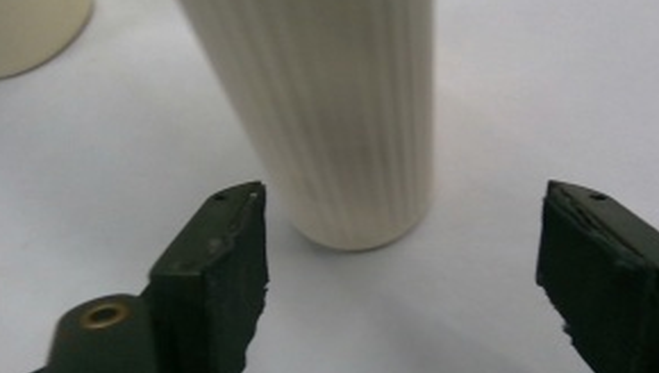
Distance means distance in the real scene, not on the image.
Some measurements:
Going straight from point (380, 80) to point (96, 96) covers 171 millimetres.
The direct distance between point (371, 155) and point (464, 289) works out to 59 millimetres.
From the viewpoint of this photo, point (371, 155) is 128 millimetres away.
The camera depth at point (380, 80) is 110 millimetres.
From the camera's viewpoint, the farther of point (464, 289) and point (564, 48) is point (564, 48).
